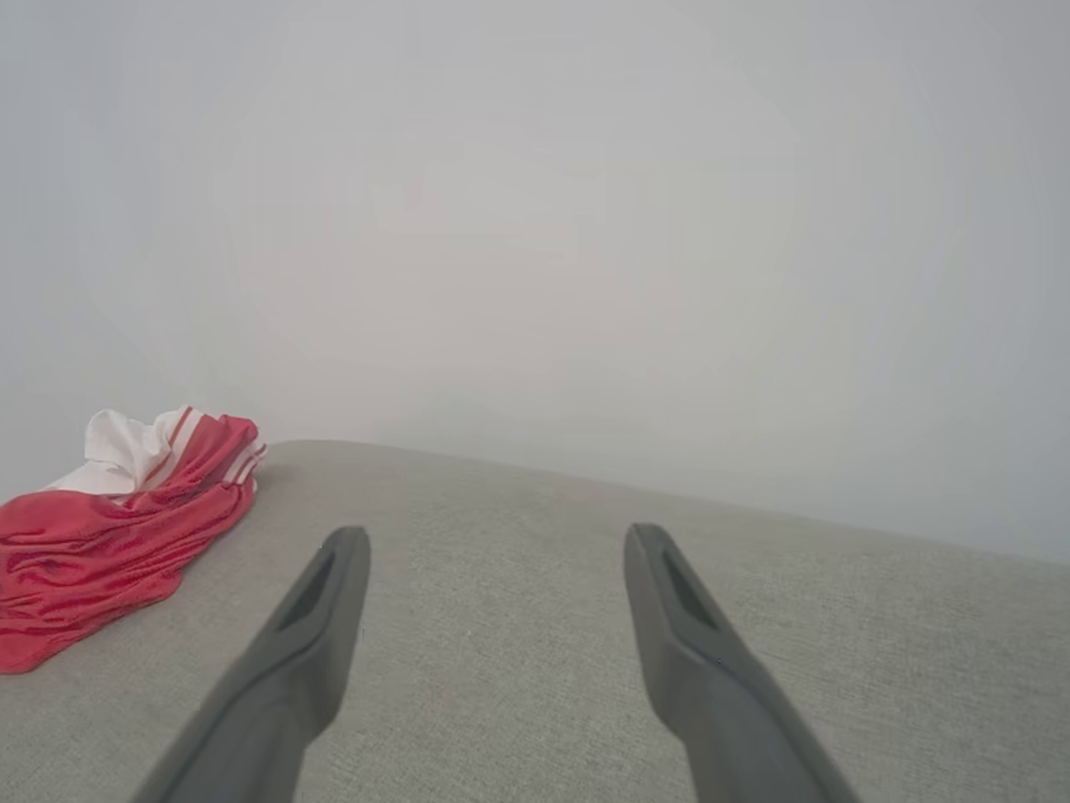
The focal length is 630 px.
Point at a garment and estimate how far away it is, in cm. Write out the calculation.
Pixel: (75, 554)
Edges: (10, 501), (113, 618)
Size in the image = √((113 − 10)² + (618 − 501)²) = 156 px
True size ≈ 10.3 cm
Depth = focal length × true size / size in the image = 630 × 10.3 / 156 = 41.6 cm
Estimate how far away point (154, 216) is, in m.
0.863
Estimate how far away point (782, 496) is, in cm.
55.7
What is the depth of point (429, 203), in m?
0.614
